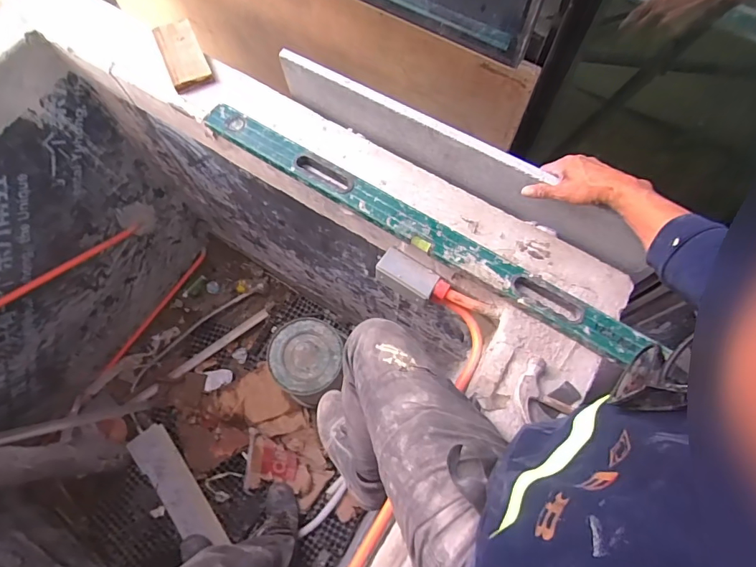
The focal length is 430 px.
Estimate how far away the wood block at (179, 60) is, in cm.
90.8
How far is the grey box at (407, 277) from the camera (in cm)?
81.8
